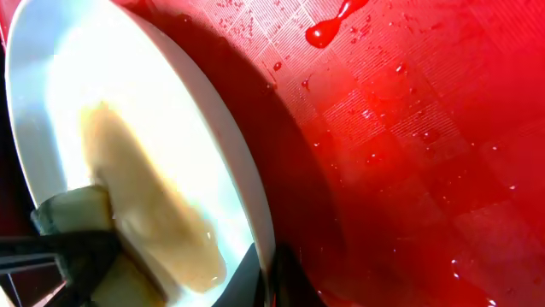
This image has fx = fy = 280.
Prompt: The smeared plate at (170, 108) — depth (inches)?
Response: 4.1 inches

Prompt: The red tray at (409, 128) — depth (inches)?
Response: 2.6 inches

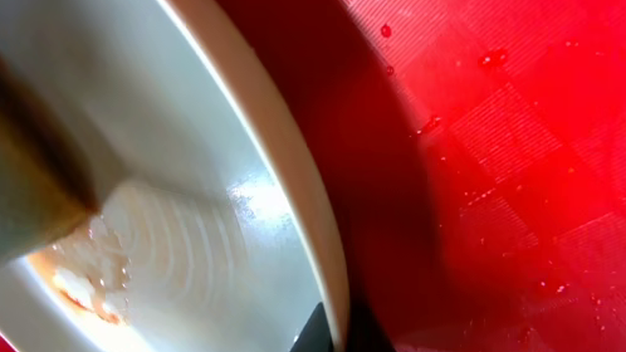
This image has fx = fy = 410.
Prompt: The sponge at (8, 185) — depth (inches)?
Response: 4.6 inches

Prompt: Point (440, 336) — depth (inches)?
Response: 3.5 inches

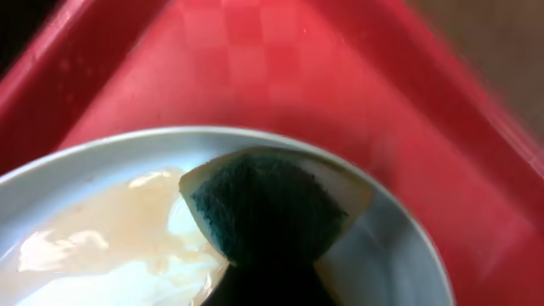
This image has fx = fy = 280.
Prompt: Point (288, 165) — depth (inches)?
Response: 3.1 inches

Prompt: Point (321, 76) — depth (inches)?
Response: 4.0 inches

